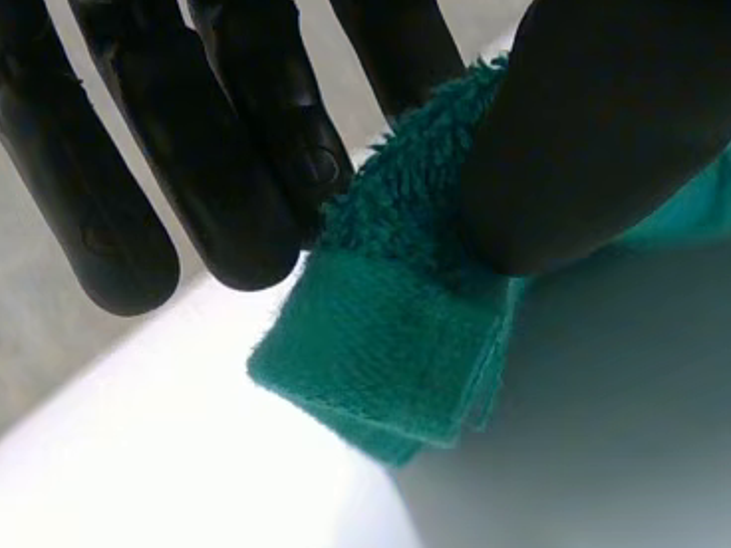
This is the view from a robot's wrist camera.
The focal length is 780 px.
Give me the direct distance from point (x=493, y=477) to point (x=432, y=525).
(1) 3.1 cm
(2) 5.2 cm
Answer:
(1)
Is point (x=432, y=525) further away from the camera than point (x=209, y=336)?
(1) Yes
(2) No
Answer:
(2)
Note to self: check how much farther point (x=453, y=487) is from the camera than point (x=586, y=511).
(1) 4.5 cm
(2) 2.9 cm
Answer:
(1)
Estimate the camera's range to point (x=459, y=44).
(1) 145.2 cm
(2) 77.8 cm
Answer:
(2)
For the log: distance between point (x=453, y=487) and point (x=600, y=541)?
(1) 20.1 cm
(2) 12.1 cm
(3) 7.2 cm
Answer:
(3)
Which of these is closer to the viewer: point (x=600, y=541) or point (x=493, y=477)?
(1) point (x=600, y=541)
(2) point (x=493, y=477)
Answer:
(1)
Distance of point (x=586, y=511) relative to point (x=459, y=44)?
(1) 29.9 cm
(2) 59.0 cm
Answer:
(2)
